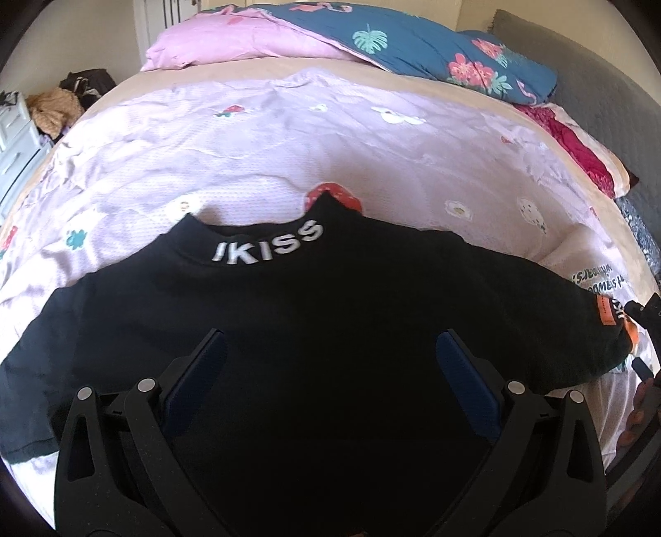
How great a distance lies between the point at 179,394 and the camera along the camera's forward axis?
0.065 metres

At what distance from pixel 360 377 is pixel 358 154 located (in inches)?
10.15

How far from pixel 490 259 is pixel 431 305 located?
0.340 ft

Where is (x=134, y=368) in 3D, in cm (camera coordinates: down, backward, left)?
(7.6, -13.1, 14.1)

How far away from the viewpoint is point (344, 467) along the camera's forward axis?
0.116 m

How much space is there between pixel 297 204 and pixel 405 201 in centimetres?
11.5

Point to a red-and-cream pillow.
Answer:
(578,149)

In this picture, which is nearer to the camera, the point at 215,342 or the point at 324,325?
the point at 215,342

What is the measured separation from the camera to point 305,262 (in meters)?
0.199

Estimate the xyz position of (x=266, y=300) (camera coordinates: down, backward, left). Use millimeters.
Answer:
(27, -176, 45)

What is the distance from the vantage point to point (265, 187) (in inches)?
9.77

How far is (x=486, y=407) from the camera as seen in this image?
0.203 feet

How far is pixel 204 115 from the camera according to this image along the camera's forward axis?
1.065 ft

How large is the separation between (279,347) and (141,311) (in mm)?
115

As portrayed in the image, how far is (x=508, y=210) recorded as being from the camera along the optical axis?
27.5cm

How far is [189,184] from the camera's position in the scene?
0.802 ft

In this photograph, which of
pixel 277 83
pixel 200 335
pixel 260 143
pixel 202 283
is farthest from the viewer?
pixel 277 83

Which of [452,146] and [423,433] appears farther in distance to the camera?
[452,146]

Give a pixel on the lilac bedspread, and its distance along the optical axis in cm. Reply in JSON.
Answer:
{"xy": [256, 141], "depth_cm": 29.6}
